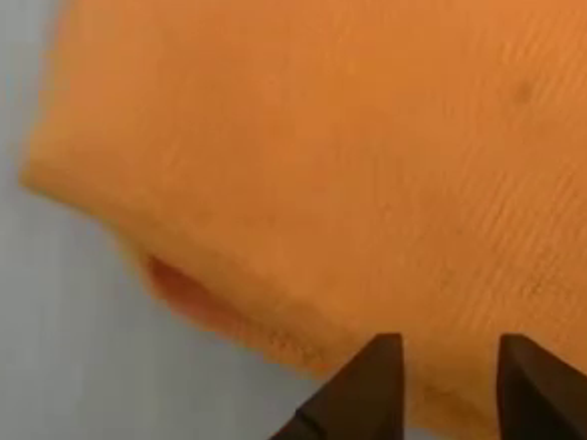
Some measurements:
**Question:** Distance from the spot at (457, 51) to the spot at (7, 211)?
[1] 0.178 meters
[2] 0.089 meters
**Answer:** 2

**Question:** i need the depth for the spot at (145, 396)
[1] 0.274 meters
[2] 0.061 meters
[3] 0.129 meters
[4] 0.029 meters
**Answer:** 3

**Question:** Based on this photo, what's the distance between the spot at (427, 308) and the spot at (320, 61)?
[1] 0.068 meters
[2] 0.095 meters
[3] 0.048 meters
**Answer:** 3

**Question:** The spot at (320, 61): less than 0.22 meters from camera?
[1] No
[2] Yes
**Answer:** 2

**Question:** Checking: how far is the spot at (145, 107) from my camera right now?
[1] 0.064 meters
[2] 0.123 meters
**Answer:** 2

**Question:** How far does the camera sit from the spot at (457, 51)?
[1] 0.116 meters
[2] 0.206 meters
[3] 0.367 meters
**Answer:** 1

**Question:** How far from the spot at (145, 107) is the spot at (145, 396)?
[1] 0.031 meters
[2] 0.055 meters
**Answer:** 2

